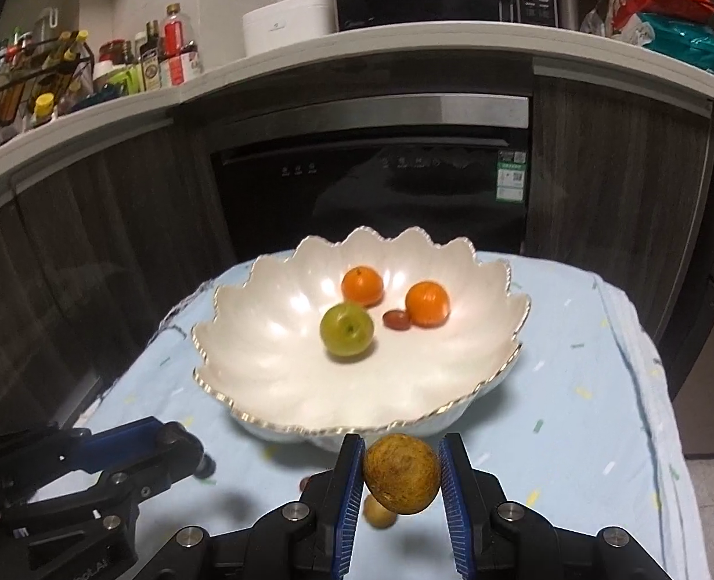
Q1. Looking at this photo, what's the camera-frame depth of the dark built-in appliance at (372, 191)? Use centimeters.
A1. 60.2 cm from the camera.

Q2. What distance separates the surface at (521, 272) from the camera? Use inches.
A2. Estimated at 16.2 in.

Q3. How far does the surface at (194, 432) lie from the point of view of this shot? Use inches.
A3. That's 10.8 in.

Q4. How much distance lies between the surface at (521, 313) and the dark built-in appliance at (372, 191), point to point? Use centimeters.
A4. ~41.0 cm

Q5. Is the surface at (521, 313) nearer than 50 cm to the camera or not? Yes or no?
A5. Yes.

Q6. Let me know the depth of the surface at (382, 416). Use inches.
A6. Approximately 10.1 in.

